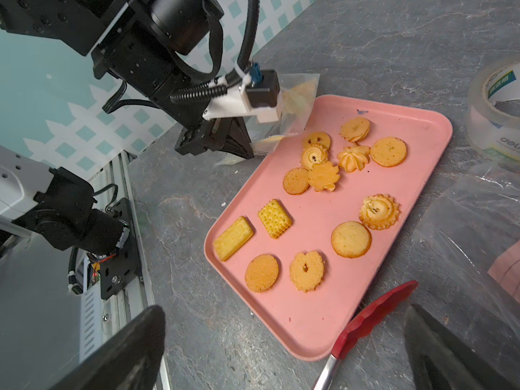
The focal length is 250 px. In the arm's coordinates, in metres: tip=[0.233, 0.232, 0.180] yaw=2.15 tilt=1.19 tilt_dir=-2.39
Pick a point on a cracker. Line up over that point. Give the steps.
Cracker: at (237, 233)
Where the gripper would land: (360, 368)
Error right in the picture ≈ -0.136 m
Error up in the picture ≈ 0.144 m
Picture right, in the arm's axes = (cos(yaw), sin(yaw)) = (cos(2.15), sin(2.15)) = (-0.547, 0.837)
Picture up, in the arm's axes = (-sin(yaw), cos(yaw)) = (-0.837, -0.547)
Move = error right · picture right + error up · picture up = -0.136 · (-0.547, 0.837) + 0.144 · (-0.837, -0.547) = (-0.046, -0.193) m
Goal = tip + move = (0.233, 0.232) + (-0.046, -0.193) = (0.187, 0.039) m
Distance to move = √((-0.046)² + (-0.193)²) = 0.198 m
Lined up to begin with (within 0.02 m)? 0.198 ≥ 0.02, so no
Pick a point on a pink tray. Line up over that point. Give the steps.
Pink tray: at (305, 318)
Where the gripper would land: (360, 368)
Error right in the picture ≈ -0.048 m
Error up in the picture ≈ 0.041 m
Picture right, in the arm's axes = (cos(yaw), sin(yaw)) = (cos(2.15), sin(2.15)) = (-0.547, 0.837)
Picture up, in the arm's axes = (-sin(yaw), cos(yaw)) = (-0.837, -0.547)
Move = error right · picture right + error up · picture up = -0.048 · (-0.547, 0.837) + 0.041 · (-0.837, -0.547) = (-0.008, -0.063) m
Goal = tip + move = (0.233, 0.232) + (-0.008, -0.063) = (0.225, 0.169) m
Distance to move = √((-0.008)² + (-0.063)²) = 0.064 m
Lined up to begin with (within 0.02 m)? 0.064 ≥ 0.02, so no
